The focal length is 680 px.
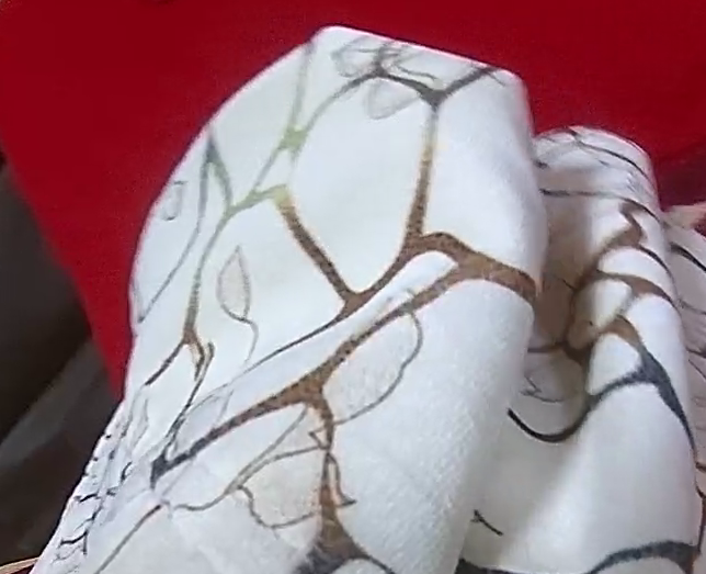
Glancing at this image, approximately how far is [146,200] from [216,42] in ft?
0.49

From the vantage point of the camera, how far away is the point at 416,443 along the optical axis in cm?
7.3

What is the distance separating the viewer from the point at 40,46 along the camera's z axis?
1.956ft

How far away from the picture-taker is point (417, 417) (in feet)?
0.25

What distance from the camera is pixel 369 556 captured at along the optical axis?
0.216 ft

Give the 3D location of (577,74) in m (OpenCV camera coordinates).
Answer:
(0.127, -0.128, 0.357)

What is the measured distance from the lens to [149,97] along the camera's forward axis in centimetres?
54.0

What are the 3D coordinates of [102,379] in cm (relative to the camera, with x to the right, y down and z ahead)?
(-24.0, 8.2, 60.9)

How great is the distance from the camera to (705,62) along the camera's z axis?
312mm

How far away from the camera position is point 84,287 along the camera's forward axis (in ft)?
1.98

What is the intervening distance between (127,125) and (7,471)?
52.5 cm

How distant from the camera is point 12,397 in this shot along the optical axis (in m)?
0.81

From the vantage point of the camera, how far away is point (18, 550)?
835 millimetres

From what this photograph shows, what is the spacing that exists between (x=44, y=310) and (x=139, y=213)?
22.6cm

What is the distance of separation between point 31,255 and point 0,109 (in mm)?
170

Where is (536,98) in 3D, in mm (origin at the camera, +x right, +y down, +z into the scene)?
(106, -115, 373)
